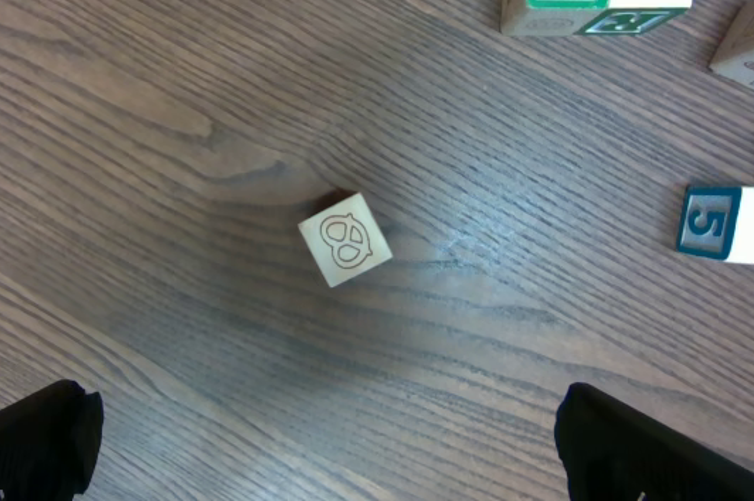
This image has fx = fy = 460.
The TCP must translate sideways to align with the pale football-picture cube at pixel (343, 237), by 0.5 in right.
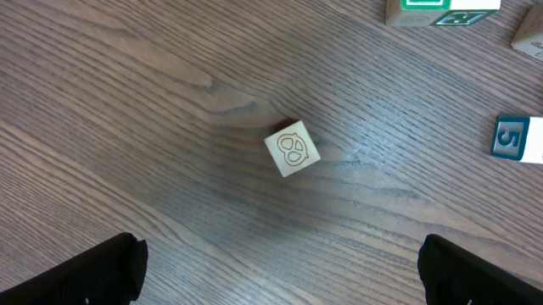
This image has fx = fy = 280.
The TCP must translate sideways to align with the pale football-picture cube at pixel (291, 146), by 0.5 in right.
